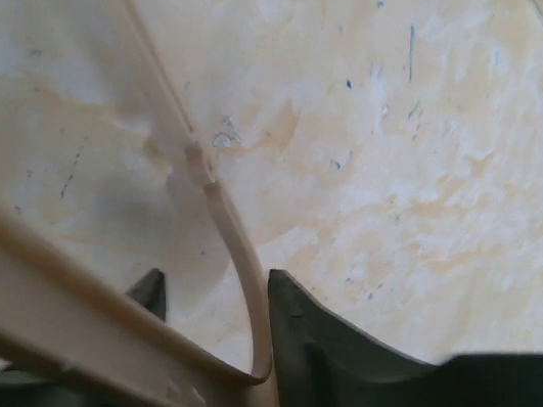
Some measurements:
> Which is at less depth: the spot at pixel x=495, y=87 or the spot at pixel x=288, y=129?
The spot at pixel x=288, y=129.
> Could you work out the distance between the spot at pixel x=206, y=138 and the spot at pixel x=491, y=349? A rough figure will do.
The distance is about 276 millimetres.
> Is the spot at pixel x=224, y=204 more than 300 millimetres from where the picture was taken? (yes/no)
no
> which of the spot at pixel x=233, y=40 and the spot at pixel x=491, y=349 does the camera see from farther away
The spot at pixel x=491, y=349, I'd say.
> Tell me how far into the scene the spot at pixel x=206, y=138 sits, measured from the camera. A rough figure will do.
Around 160 millimetres.
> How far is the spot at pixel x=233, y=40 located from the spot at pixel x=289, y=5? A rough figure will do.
Close to 27 millimetres.
